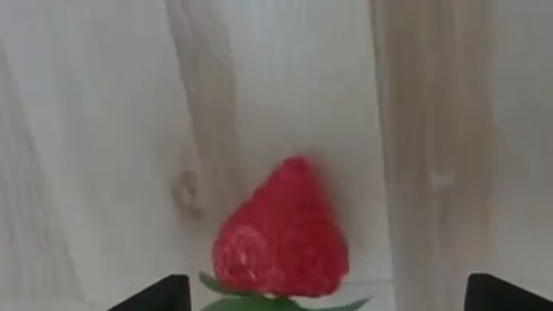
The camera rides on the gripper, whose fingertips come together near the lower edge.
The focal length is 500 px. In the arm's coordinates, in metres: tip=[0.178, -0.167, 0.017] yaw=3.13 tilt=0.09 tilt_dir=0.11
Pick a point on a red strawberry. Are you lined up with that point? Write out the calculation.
Red strawberry: pixel (278, 248)
Going straight down, the gripper lands at: (333, 282)
Gap right in the picture ~ -0.013 m
Gap up in the picture ~ 0.009 m
Picture right, in the arm's axes = (cos(yaw), sin(yaw)) = (cos(3.13), sin(3.13)) = (-1.000, 0.012)
Picture up, in the arm's axes = (-sin(yaw), cos(yaw)) = (-0.012, -1.000)
Move = gap right * picture right + gap up * picture up = -0.013 * (-1.000, 0.012) + 0.009 * (-0.012, -1.000) = (0.013, -0.009) m
Target = tip + move = (0.178, -0.167) + (0.013, -0.009) = (0.191, -0.176) m
Length of the move = sqrt(0.013**2 + (-0.009)**2) = 0.016 m
Lined up (within 0.02 m)? 0.016 < 0.02, so yes
